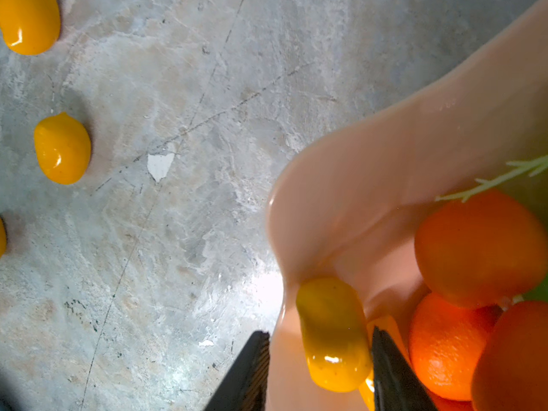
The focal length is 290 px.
What's the range from the camera to point x=319, y=349?
0.098 metres
Distance between the glossy yellow oval kumquat at pixel x=333, y=341 and point x=140, y=153 please
0.146 metres
What's the z-distance of the glossy yellow oval kumquat at pixel x=333, y=341 from the camera?
0.096 metres
Quick check: how far is point x=7, y=133 from point x=319, y=349?
0.242 metres
Check if point x=140, y=153 is closer to camera than point x=482, y=34. Return a boolean.
false
